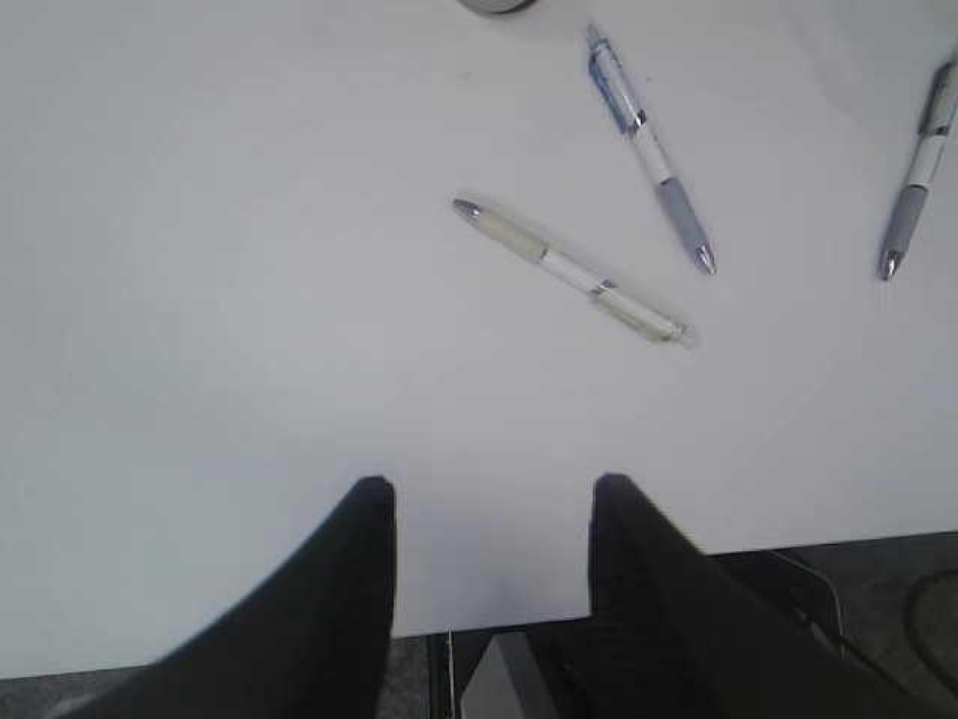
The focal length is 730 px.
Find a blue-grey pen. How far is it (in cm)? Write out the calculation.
Location: (606, 71)
Endpoints: (588, 37), (710, 272)
Span in the image = √((710 − 588)² + (272 − 37)²) = 265 px
Physical span ≈ 14.3 cm
Distance from the camera = focal length × physical span ÷ span in the image = 730 × 14.3 ÷ 265 = 39.4 cm
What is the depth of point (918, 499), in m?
0.39
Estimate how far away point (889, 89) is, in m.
0.41
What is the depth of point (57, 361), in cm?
35.6
